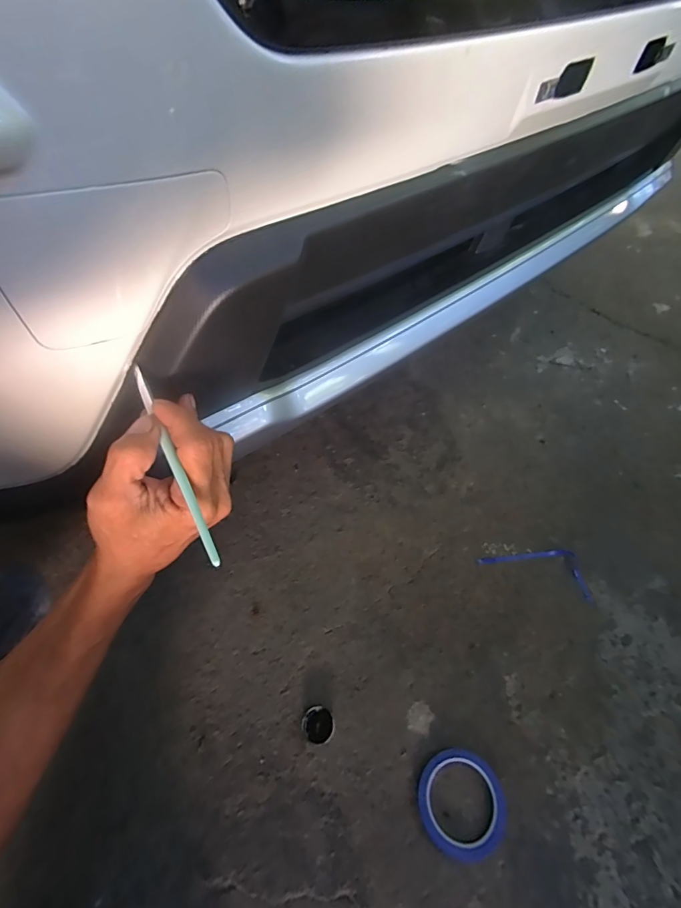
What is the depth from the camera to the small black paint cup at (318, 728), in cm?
53.9
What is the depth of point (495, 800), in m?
0.493
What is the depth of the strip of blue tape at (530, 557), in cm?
68.6
